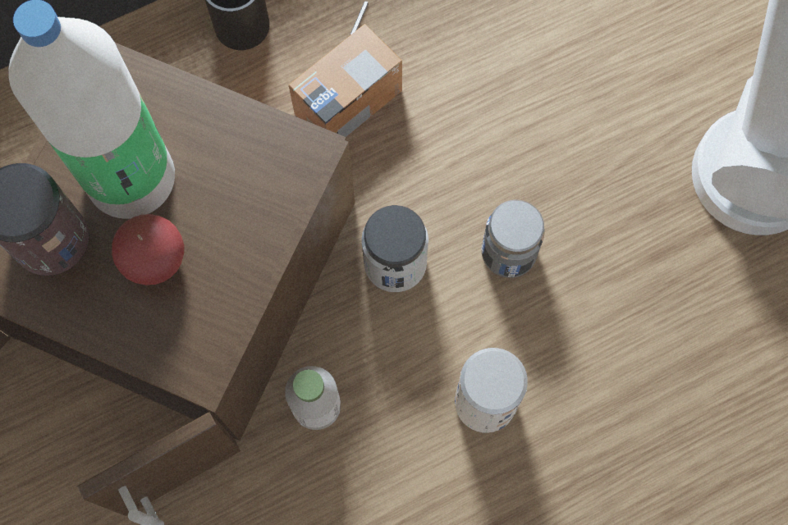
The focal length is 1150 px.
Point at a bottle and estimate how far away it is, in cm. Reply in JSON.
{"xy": [313, 397], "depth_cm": 112.6}
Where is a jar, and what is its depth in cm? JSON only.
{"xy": [512, 239], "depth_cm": 119.4}
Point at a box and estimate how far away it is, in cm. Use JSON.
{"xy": [348, 84], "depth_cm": 126.7}
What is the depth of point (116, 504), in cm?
112.9
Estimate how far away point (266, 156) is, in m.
1.137
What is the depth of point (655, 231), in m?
1.295
